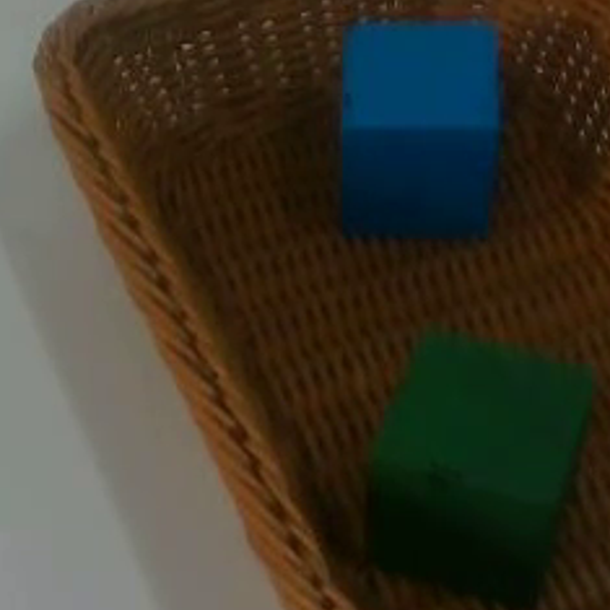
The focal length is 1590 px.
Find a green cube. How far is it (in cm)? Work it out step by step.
Location: (473, 458)
Edge pixels: (439, 583), (505, 346)
Size in pixels = √((505 - 439)² + (583 - 346)²) = 246 px
Real size ≈ 6.7 cm
Distance from the camera = focal length × real size / size in pixels = 1590 × 6.7 / 246 = 43.3 cm
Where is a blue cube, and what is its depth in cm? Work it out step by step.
Location: (421, 81)
Edge pixels: (420, 24), (420, 234)
Size in pixels = 234 - 24 = 210 px
Real size ≈ 6.8 cm
Distance from the camera = focal length × real size / size in pixels = 1590 × 6.8 / 210 = 51.5 cm
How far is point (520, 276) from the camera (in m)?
0.52
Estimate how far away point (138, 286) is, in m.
0.46
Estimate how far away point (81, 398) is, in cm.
50.5
